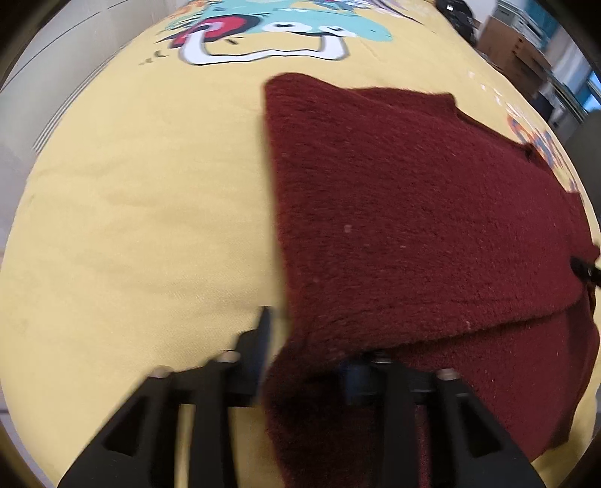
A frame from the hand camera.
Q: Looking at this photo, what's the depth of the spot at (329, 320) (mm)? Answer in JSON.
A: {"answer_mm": 89}
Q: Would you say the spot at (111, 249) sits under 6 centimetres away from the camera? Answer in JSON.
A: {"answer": false}
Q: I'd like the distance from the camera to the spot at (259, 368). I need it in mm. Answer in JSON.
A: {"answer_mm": 76}
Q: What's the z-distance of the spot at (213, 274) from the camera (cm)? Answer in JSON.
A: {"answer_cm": 12.2}
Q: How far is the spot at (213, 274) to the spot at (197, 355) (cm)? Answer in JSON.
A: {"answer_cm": 4.6}
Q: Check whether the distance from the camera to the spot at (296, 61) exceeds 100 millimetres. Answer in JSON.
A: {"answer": true}
